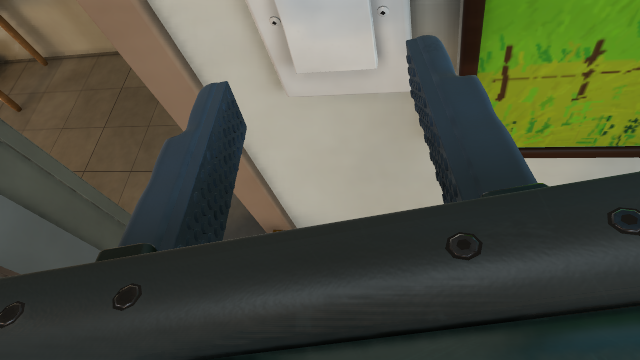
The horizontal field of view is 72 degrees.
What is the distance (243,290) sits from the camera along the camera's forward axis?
63 mm

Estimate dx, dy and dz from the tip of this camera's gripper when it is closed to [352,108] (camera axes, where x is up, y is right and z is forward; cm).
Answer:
(1.5, 2.1, 13.9)

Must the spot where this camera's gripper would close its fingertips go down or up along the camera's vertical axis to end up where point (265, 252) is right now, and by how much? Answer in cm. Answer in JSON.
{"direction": "down", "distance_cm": 4.3}

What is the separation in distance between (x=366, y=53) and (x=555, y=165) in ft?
0.60

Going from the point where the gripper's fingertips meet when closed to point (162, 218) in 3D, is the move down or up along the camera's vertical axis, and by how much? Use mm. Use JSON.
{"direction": "down", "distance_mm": 41}

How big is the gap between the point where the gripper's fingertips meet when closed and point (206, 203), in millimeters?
60

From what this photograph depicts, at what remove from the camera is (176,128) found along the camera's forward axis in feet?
6.66

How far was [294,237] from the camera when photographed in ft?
0.22

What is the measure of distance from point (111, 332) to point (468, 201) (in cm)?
5.5

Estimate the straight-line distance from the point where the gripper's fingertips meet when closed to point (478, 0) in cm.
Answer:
8.1

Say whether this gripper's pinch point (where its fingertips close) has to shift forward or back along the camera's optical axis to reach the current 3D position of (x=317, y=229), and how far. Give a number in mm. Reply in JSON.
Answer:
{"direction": "back", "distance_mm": 81}

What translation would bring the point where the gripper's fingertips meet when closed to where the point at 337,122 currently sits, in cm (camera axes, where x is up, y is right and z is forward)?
(0.8, 1.2, 15.5)

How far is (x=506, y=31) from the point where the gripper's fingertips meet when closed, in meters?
0.10

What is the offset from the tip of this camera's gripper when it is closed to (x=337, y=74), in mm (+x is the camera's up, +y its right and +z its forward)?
(28, 10, 98)

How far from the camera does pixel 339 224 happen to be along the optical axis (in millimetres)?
68

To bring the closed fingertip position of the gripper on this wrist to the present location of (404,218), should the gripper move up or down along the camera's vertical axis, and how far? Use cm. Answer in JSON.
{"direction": "down", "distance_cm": 3.8}

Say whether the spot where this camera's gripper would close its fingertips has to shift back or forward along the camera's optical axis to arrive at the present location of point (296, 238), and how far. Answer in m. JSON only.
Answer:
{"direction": "back", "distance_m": 0.081}

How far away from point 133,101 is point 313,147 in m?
2.11

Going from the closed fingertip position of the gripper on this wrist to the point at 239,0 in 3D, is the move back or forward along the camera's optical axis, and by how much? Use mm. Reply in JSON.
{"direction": "forward", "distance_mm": 75}

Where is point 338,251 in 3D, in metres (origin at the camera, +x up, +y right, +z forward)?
(-0.010, 0.003, 0.064)
